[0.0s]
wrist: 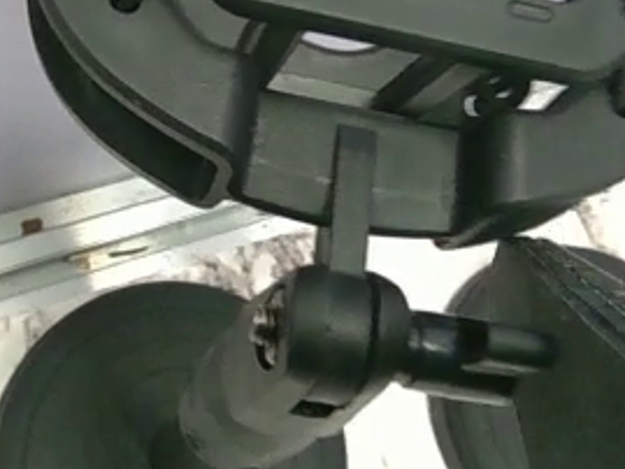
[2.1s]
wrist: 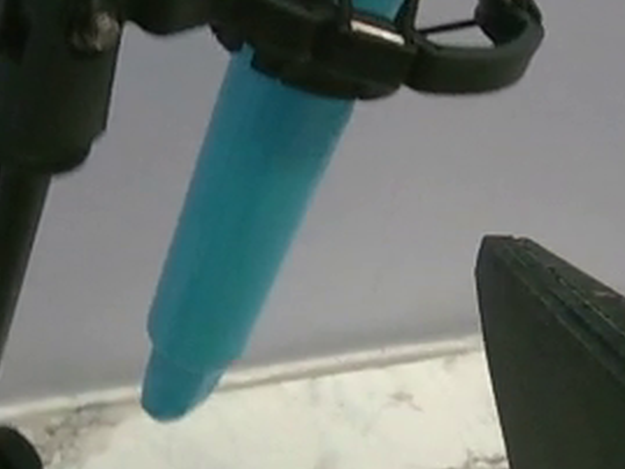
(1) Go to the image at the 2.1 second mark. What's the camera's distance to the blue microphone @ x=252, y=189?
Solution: 9.1 inches
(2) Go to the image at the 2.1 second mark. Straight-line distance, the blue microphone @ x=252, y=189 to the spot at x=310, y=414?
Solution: 11.4 inches
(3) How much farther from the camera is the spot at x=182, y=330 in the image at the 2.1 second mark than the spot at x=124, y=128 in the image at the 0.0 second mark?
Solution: 5.4 inches
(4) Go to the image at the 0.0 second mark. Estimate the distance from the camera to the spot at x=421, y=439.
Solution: 12.3 inches
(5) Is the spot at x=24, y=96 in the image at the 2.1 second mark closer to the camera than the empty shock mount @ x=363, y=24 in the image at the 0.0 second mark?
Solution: no
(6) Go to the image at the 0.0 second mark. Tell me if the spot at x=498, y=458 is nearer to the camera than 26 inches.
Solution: yes
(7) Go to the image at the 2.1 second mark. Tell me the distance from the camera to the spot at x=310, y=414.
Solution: 19.7 inches
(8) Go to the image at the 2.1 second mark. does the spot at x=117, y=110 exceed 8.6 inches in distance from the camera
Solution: yes
